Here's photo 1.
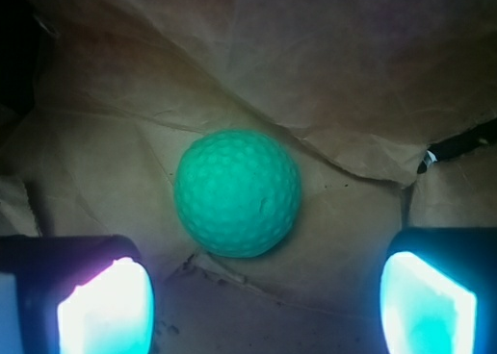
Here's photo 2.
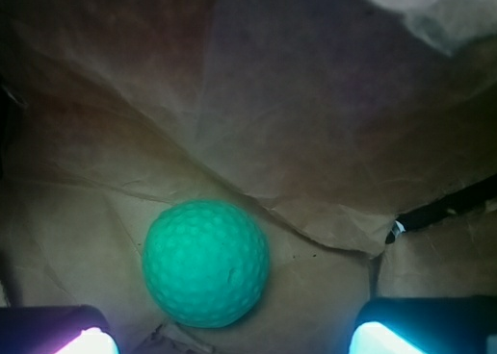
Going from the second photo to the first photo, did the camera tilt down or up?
down

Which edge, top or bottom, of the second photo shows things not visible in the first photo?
top

